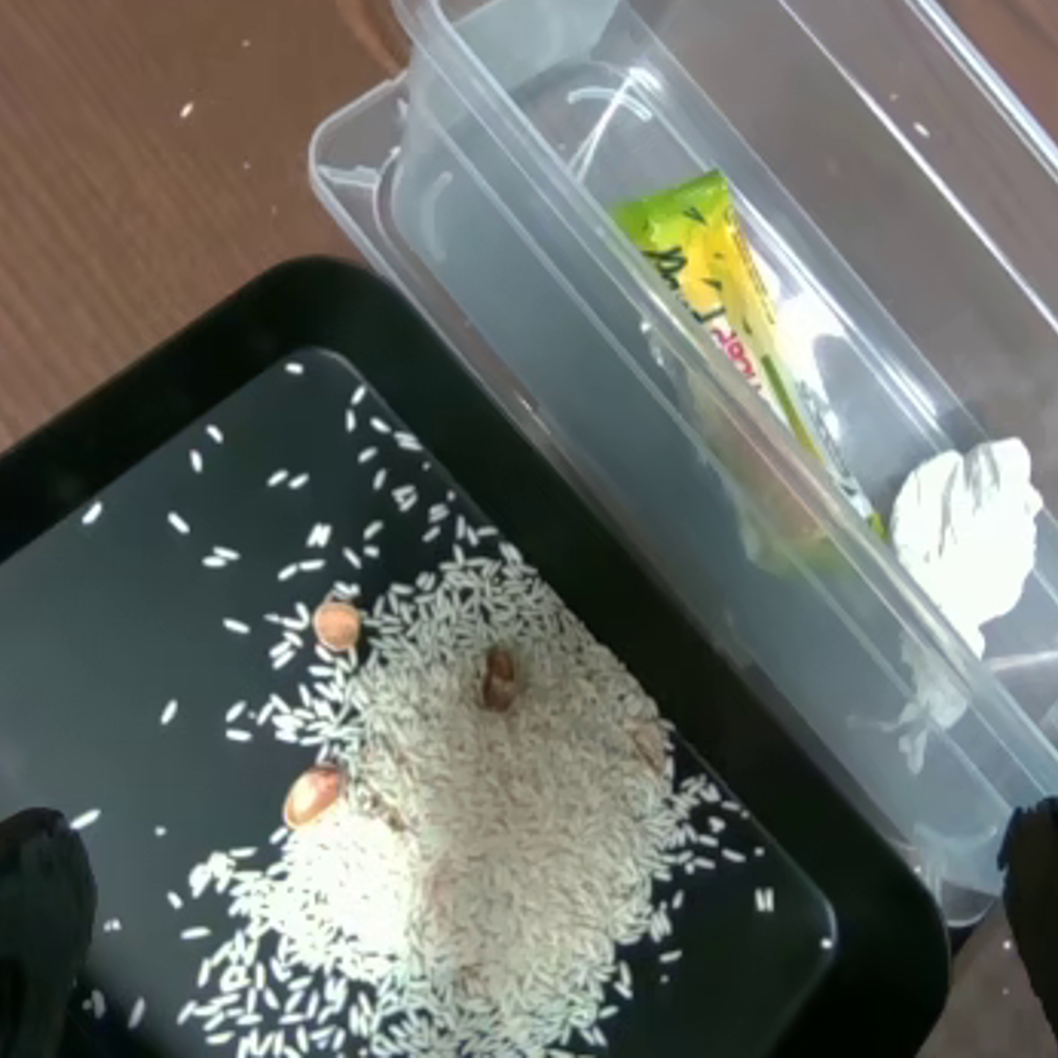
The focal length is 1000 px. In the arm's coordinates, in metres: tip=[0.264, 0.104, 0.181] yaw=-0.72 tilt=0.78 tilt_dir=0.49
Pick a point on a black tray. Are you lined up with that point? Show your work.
Black tray: at (19, 658)
Going straight down, the gripper lands at: (307, 810)
Gap right in the image ≈ -0.077 m
Gap up in the image ≈ 0.038 m
Image right, in the arm's axes = (cos(yaw), sin(yaw)) = (cos(-0.72), sin(-0.72)) = (0.752, -0.659)
Image up, in the arm's axes = (-sin(yaw), cos(yaw)) = (0.659, 0.752)
Move = gap right × image right + gap up × image up = -0.077 × (0.752, -0.659) + 0.038 × (0.659, 0.752) = (-0.033, 0.079) m
New position = tip + move = (0.264, 0.104) + (-0.033, 0.079) = (0.231, 0.183) m
Distance to move = √((-0.033)² + 0.079²) = 0.086 m
Lined up (within 0.02 m)? 0.086 ≥ 0.02, so no
